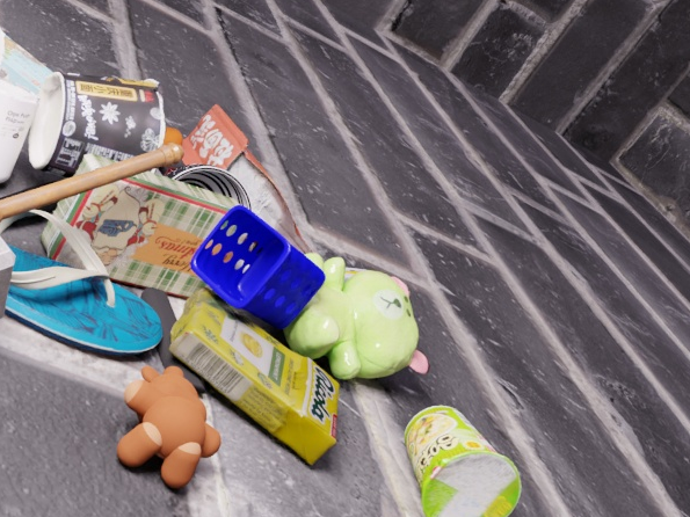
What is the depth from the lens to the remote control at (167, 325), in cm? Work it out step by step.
Opposite edges: (157, 289), (201, 396)
Physical span across the line of sight: about 11.3 cm
Span in pixels = sqrt((201 - 157)^2 + (396 - 289)^2) = 116 px
Focal length: about 1060 px
Depth = focal length * physical span / span in pixels = 1060 * 11.3 / 116 = 103.3 cm
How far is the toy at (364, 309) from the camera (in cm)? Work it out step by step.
Opposite edges: (284, 333), (419, 333)
Physical span across the line of sight: about 15.3 cm
Span in pixels = 419 - 284 = 135 px
Depth = focal length * physical span / span in pixels = 1060 * 15.3 / 135 = 120.1 cm
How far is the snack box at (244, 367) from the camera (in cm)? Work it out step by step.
Opposite edges: (182, 311), (336, 435)
Physical span across the line of sight: about 19.2 cm
Span in pixels = sqrt((336 - 182)^2 + (435 - 311)^2) = 198 px
Depth = focal length * physical span / span in pixels = 1060 * 19.2 / 198 = 102.8 cm
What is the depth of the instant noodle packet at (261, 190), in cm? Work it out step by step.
Opposite edges: (197, 121), (310, 250)
Physical span across the line of sight: about 21.9 cm
Span in pixels = sqrt((310 - 197)^2 + (250 - 121)^2) = 171 px
Depth = focal length * physical span / span in pixels = 1060 * 21.9 / 171 = 135.8 cm
